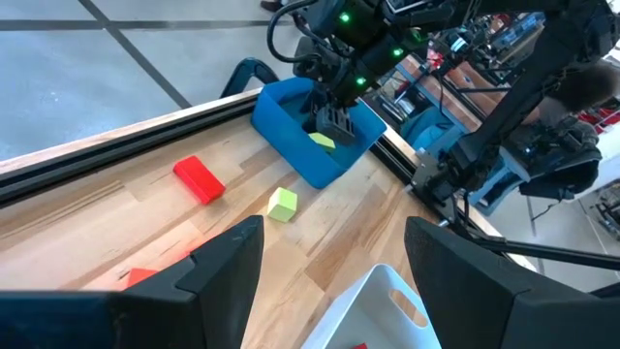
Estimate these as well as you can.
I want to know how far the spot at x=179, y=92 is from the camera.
Approx. 178.4 cm
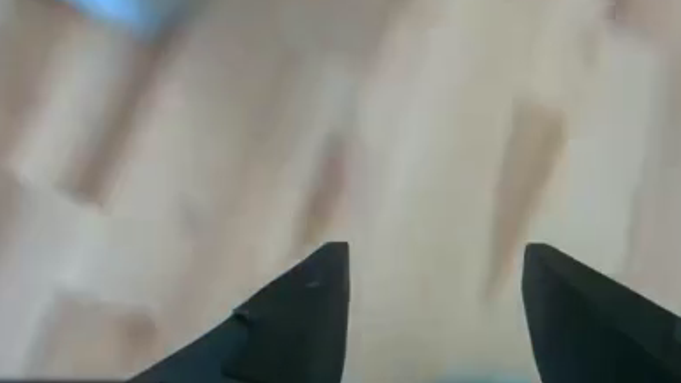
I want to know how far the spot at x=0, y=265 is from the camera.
Approx. 27.2 cm
